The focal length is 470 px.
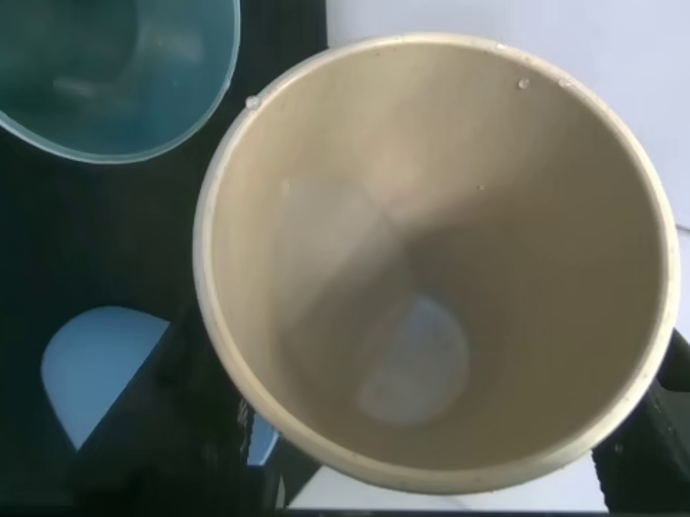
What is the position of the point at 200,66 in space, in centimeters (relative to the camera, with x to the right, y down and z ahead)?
(-4.2, -5.6, 13.9)

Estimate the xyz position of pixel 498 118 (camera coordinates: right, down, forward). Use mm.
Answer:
(32, -29, 96)

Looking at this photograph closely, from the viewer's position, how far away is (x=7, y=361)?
0.723 feet

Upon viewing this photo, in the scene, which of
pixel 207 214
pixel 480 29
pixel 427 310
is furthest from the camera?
pixel 480 29

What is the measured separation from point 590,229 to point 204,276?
0.237 ft

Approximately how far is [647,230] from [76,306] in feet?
0.802

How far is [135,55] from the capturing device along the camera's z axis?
158 millimetres

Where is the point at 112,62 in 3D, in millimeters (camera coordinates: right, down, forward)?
(-78, -66, 162)

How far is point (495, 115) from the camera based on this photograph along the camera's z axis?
9.5 centimetres

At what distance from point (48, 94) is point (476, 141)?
0.473 ft

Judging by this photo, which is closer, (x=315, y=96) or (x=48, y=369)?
(x=315, y=96)

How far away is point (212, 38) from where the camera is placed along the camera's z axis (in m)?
0.136

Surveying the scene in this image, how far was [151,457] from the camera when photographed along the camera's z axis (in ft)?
0.221

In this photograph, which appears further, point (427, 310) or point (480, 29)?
point (480, 29)

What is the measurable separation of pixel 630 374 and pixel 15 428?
271 millimetres

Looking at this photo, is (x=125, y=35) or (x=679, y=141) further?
(x=679, y=141)

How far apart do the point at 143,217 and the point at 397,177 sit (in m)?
0.176

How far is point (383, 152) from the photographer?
0.108 m

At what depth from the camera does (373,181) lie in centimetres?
11.4

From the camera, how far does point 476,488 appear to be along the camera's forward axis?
2.28 inches

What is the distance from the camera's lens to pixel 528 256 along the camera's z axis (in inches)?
4.29

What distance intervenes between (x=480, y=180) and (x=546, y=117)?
24 mm

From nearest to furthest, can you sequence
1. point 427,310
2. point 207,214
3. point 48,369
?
1. point 207,214
2. point 427,310
3. point 48,369
